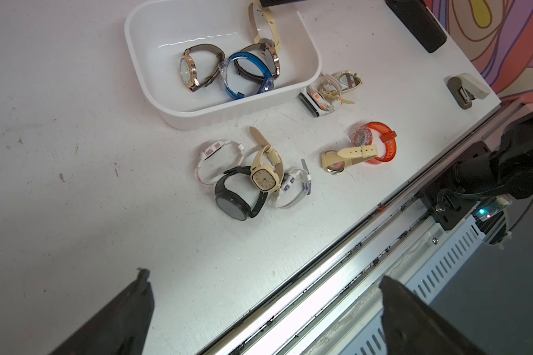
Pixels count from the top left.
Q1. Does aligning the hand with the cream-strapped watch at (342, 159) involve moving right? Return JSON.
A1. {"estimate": true}

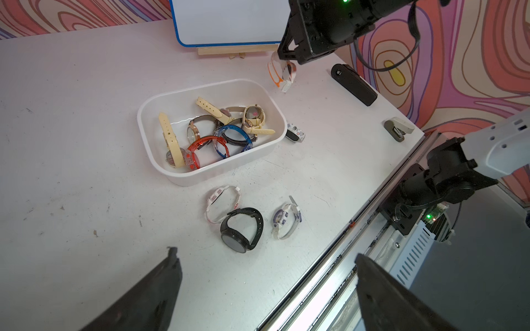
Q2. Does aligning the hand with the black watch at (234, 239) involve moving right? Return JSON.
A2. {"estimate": false}

